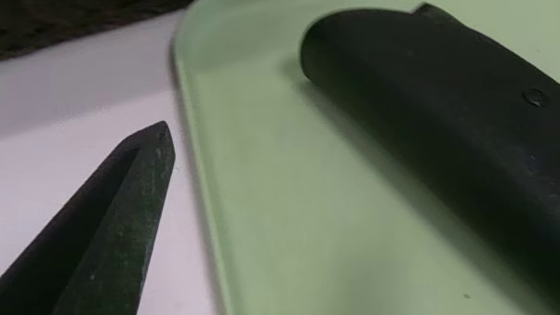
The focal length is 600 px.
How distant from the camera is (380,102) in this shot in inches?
9.15

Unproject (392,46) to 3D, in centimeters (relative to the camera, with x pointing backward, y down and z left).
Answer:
(-23.7, -4.4, -4.5)

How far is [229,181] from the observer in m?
0.263

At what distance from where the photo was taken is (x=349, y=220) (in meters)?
0.246

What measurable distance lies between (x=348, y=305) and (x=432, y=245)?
1.62 inches

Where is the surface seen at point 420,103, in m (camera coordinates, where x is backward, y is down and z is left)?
(-0.222, -0.020, -0.053)

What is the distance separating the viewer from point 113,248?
9.4 centimetres

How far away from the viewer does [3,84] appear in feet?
1.031

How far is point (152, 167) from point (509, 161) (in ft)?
0.449

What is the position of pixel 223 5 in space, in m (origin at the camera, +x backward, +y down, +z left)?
(-0.305, -0.076, 0.027)

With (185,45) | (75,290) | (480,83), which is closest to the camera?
(75,290)

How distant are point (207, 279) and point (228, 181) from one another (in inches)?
1.69

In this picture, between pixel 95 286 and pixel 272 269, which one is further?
pixel 272 269

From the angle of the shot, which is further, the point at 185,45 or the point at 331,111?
the point at 185,45

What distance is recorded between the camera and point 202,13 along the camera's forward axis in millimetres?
301

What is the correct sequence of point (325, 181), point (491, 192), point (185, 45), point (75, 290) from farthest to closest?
point (185, 45) > point (325, 181) > point (491, 192) > point (75, 290)

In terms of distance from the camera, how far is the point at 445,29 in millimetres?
246

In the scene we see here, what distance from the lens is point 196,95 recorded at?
0.286m

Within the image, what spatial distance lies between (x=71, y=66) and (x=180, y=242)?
0.118m

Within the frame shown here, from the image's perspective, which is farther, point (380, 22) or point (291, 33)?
point (291, 33)

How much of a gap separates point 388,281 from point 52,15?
7.83 inches

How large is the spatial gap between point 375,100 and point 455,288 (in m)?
0.079

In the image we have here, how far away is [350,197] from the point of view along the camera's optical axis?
0.821 feet
